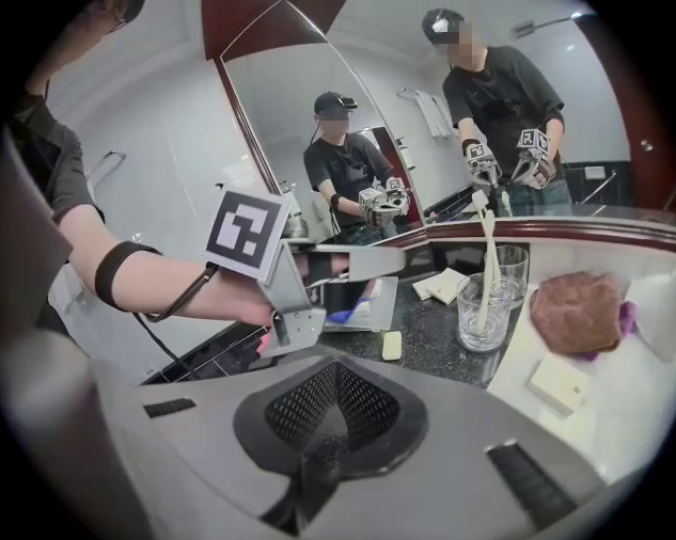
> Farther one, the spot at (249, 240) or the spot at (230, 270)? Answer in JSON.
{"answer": "spot at (230, 270)"}
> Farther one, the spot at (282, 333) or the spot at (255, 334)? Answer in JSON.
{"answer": "spot at (255, 334)"}
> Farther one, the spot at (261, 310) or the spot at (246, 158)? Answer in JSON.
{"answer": "spot at (246, 158)"}
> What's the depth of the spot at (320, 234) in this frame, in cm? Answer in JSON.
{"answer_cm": 173.6}
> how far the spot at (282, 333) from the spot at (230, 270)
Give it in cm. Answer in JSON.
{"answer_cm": 8.1}
